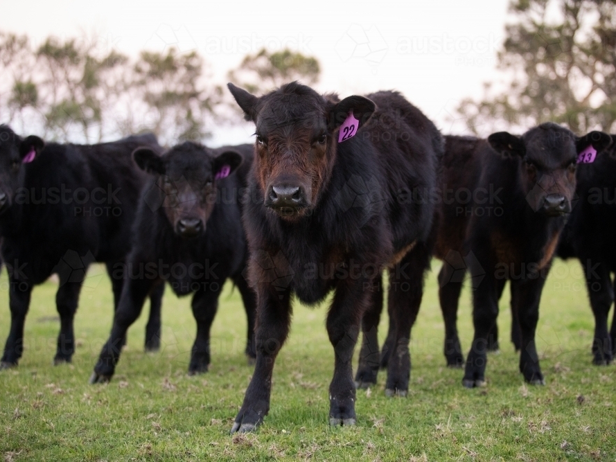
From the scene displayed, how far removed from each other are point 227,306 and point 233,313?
5.60 feet

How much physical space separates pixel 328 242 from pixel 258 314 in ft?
2.65

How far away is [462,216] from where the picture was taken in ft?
26.1

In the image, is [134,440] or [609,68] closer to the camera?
[134,440]

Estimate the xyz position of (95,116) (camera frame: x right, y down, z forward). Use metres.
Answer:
(-8.18, -4.44, 26.70)

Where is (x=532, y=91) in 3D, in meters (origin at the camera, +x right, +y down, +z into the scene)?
(8.58, -5.35, 26.22)

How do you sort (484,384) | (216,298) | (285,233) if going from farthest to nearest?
(216,298) → (484,384) → (285,233)

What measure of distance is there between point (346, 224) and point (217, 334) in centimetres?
723

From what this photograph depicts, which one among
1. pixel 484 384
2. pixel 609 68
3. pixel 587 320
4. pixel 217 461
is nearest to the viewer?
pixel 217 461

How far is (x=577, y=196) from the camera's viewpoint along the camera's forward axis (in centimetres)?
824

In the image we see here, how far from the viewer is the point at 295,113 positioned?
5.23 meters

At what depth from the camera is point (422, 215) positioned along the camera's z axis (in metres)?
6.64

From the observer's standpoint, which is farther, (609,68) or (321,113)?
(609,68)

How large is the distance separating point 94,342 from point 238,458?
7.14 meters

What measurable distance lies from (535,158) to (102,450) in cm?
495

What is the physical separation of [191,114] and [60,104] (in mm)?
5689

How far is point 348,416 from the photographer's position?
505 centimetres

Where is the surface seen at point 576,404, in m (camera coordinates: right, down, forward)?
(2.20, 1.42, 5.61)

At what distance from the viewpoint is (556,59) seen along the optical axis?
24.7 metres

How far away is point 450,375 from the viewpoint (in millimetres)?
7543

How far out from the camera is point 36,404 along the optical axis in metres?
5.72

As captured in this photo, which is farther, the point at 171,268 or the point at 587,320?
the point at 587,320

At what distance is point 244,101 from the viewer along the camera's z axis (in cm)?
567
